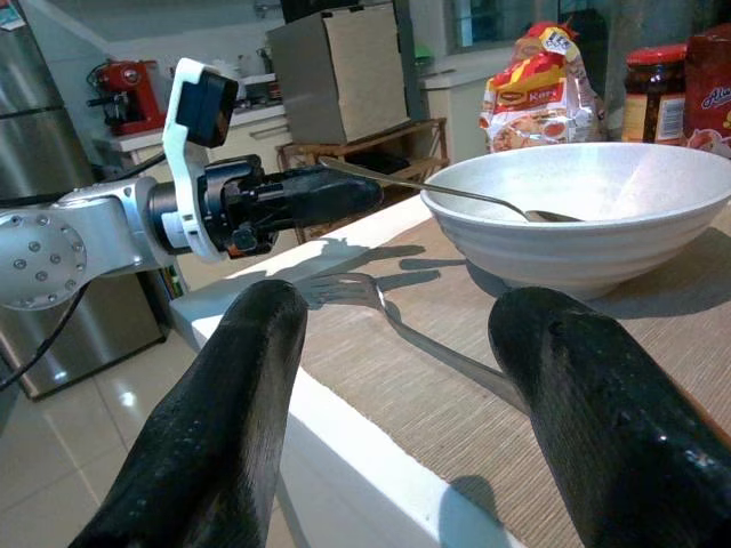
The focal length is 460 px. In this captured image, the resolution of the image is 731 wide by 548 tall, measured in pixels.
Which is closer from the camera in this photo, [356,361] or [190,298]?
[356,361]

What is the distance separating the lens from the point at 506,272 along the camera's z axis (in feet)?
0.789

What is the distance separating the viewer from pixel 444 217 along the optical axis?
23.9 cm

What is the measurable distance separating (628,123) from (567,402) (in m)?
0.463

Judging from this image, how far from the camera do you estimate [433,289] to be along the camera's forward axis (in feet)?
0.982

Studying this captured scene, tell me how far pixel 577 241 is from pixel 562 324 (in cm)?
13.4

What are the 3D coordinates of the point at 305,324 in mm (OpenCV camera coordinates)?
(-13, 13, 106)

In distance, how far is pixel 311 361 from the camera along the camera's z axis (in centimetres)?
24.8

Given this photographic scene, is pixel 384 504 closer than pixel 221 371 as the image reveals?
No

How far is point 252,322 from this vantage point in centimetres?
8.0

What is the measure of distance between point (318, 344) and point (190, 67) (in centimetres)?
16.7

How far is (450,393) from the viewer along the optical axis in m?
0.207

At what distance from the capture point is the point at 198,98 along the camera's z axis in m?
0.254

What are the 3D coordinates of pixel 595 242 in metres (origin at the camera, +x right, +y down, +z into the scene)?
(0.099, -0.010, 0.195)

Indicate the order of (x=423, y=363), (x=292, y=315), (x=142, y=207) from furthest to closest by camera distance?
(x=142, y=207) → (x=423, y=363) → (x=292, y=315)

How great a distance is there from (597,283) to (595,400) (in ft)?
0.584

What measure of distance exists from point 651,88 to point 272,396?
1.571 feet

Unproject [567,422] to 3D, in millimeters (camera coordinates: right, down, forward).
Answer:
(33, 25, 74)

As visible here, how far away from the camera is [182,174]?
0.865 ft

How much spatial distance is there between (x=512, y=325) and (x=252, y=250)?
0.207 metres

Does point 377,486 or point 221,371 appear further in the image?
point 377,486

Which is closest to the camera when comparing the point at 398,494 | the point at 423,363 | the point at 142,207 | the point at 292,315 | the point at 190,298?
the point at 292,315

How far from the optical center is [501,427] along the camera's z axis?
184 mm
